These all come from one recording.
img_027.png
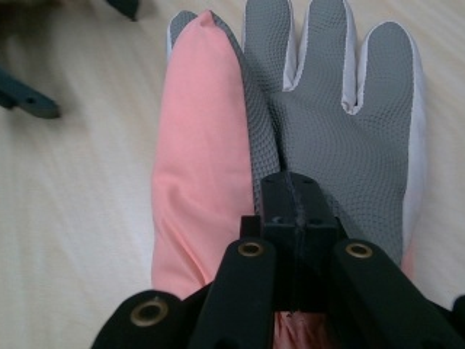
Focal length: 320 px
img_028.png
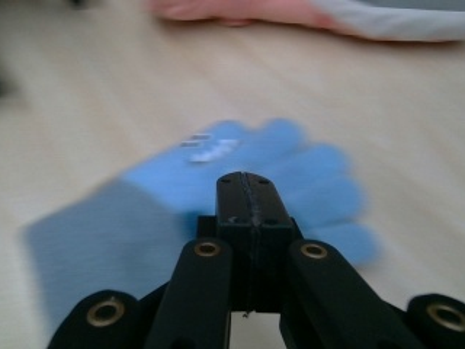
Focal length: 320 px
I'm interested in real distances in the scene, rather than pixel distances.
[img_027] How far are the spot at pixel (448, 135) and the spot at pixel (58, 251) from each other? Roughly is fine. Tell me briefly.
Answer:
8 inches
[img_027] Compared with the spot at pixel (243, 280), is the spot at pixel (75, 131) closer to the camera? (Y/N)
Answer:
N
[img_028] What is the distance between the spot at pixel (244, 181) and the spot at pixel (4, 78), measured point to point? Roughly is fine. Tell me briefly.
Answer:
About 7 inches apart.
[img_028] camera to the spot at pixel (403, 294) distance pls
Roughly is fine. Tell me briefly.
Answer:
I'd estimate 5 inches.
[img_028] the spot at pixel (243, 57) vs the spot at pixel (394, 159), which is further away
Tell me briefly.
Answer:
the spot at pixel (243, 57)
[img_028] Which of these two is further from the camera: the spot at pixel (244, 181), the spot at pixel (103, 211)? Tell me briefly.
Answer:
The spot at pixel (103, 211) is deeper.
